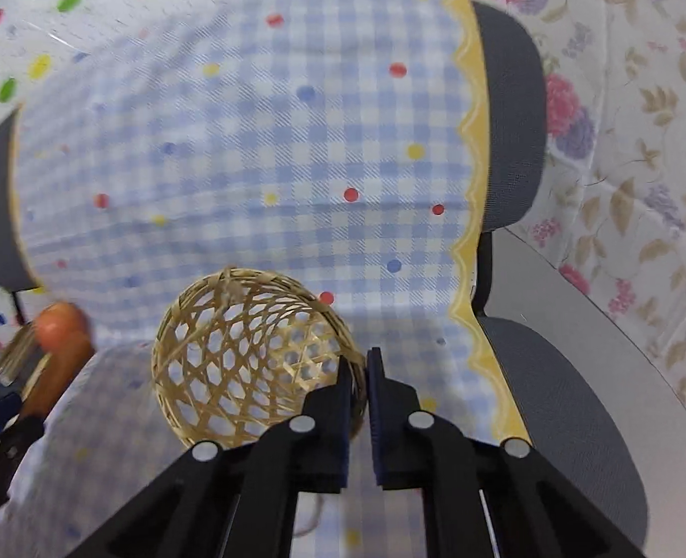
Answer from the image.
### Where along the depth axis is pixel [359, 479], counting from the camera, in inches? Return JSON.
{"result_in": 7.0}

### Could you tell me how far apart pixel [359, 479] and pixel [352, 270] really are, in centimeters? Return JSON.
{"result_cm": 19.9}

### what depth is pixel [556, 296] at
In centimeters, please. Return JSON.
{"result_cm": 46.0}

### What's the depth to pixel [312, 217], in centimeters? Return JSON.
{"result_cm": 28.0}

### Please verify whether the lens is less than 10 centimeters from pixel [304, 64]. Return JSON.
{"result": false}

